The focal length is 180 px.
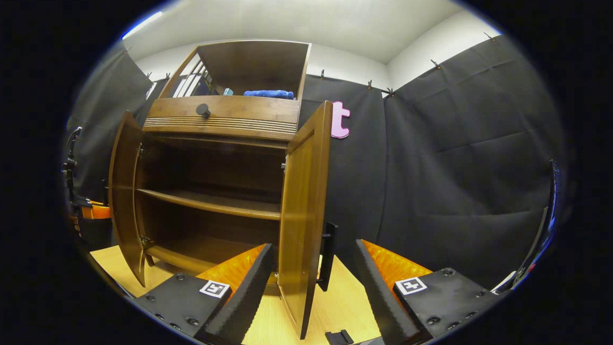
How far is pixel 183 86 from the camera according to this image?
18.50 inches

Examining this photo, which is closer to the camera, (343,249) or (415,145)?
(415,145)

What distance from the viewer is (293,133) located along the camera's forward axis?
0.462 meters

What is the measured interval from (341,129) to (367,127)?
19.5 centimetres

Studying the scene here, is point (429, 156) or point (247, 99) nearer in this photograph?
point (247, 99)

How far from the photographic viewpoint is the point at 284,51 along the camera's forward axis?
607 millimetres

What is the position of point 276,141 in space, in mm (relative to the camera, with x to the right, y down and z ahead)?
(-82, -98, 460)

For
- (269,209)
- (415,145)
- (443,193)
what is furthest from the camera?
(415,145)

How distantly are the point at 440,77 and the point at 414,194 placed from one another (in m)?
0.886

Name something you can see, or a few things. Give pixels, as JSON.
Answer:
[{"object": "bench", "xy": [337, 301]}]

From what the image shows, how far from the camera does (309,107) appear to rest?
1.050 meters

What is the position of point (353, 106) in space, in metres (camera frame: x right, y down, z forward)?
(0.330, -0.535, 1.101)

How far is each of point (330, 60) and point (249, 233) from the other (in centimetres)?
241.8

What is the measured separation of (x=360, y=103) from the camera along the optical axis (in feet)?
3.657

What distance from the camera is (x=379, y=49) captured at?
5.694 feet

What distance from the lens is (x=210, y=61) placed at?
2.041 feet

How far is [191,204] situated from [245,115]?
0.332 metres

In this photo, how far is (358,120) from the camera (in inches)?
42.87
